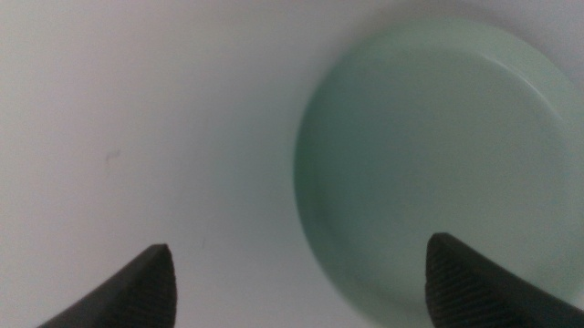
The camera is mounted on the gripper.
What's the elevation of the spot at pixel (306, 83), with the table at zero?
Its height is 0 mm.

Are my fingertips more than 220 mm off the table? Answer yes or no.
no

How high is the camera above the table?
It's 245 mm up.

